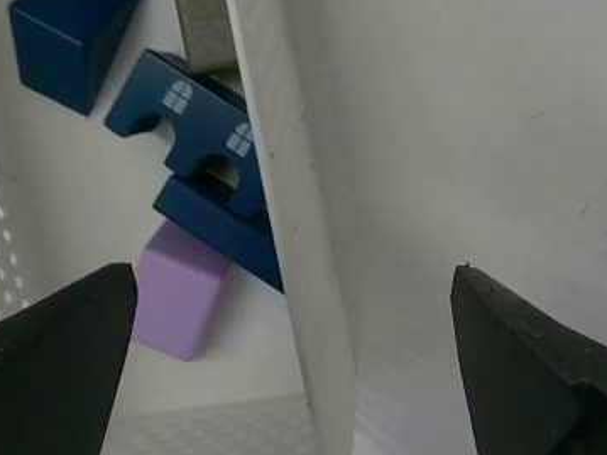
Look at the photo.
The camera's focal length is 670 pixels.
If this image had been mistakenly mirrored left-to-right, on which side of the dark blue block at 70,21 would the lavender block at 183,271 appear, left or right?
Left
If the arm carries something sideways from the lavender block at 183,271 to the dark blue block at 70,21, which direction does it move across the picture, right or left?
Left
